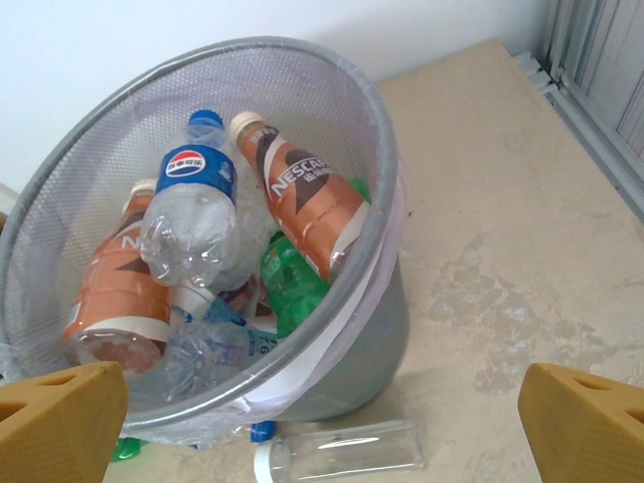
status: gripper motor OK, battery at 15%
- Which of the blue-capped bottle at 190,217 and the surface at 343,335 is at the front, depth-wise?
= surface at 343,335
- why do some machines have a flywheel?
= A flywheel stores rotational energy and helps keep the machine's speed steady.
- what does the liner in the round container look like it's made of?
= Thin translucent plastic
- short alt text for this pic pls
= Bin full of empty plastic bottles
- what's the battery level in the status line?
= The battery is at 15%.
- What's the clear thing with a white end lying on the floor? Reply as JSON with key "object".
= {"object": "plastic bottle"}
